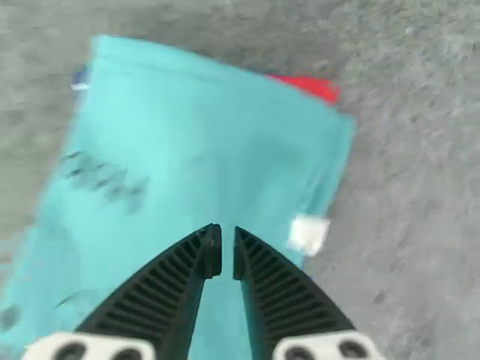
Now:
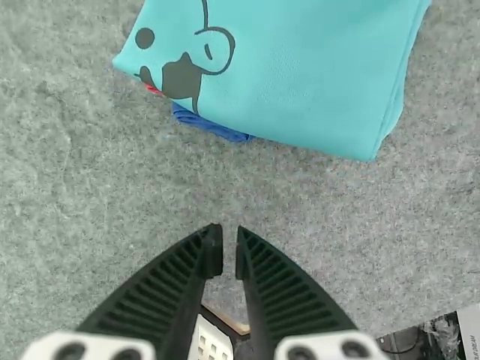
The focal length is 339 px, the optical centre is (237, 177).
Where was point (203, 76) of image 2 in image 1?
hidden
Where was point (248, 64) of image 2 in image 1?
hidden
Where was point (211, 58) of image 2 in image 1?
hidden
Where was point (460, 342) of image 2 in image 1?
out of view
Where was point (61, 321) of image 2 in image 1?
out of view
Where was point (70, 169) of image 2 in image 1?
out of view
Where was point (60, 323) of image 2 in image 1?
out of view
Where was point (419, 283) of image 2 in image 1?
out of view
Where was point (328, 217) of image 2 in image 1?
out of view
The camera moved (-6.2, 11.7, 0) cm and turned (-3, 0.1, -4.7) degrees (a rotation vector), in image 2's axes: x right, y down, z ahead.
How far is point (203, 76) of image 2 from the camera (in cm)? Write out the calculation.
Same point in image 1: hidden, so can't triangulate
Depth ≈ 17.4 cm
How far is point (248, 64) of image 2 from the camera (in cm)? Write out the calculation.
Same point in image 1: hidden, so can't triangulate
Depth ≈ 17.2 cm
